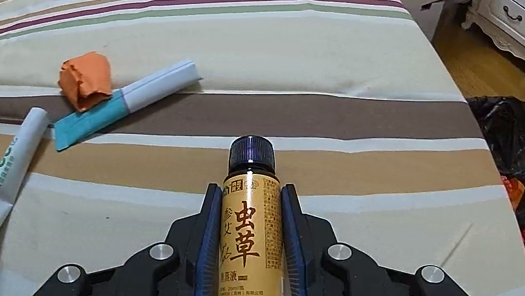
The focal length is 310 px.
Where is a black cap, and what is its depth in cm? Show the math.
Pixel: (247, 150)
Endpoints: (229, 153), (274, 154)
Size in the image = sqrt((274 - 229)^2 + (154 - 153)^2) = 45 px
True size: about 1.8 cm
Distance from the camera = focal length * true size / size in the image = 310 * 1.8 / 45 = 12.4 cm
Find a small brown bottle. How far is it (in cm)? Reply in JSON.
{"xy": [250, 254], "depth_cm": 9.3}
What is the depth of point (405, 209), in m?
0.125
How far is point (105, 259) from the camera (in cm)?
11.3
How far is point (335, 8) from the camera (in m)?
0.240
